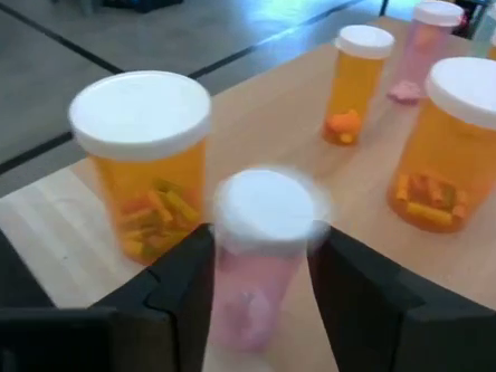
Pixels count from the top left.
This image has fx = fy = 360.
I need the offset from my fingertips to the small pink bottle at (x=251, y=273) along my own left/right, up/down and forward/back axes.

0.4 cm to the left / 0.1 cm down / 1.6 cm back

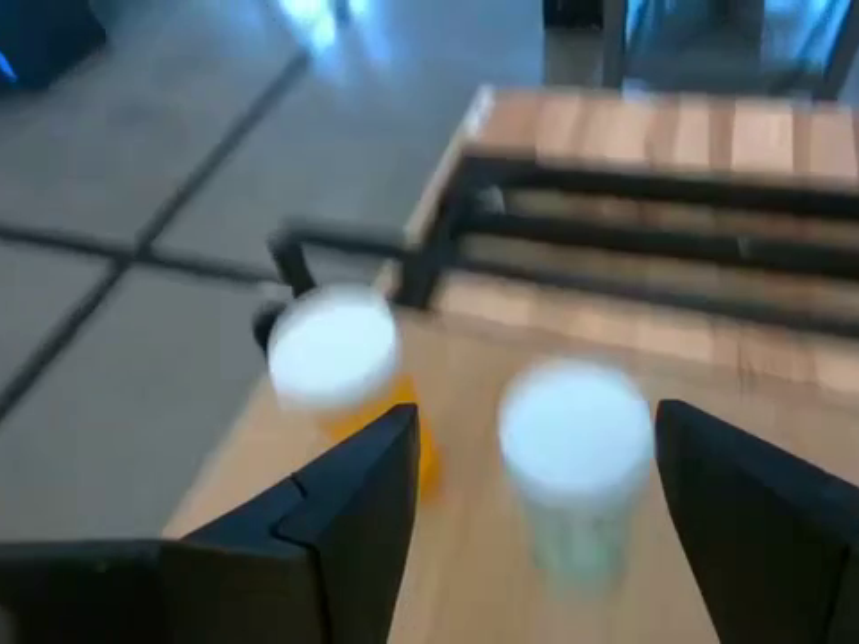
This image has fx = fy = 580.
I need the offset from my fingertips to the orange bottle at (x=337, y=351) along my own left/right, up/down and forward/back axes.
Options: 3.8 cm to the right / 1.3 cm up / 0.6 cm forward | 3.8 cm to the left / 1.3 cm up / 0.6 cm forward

3.8 cm to the left / 1.3 cm up / 0.6 cm forward

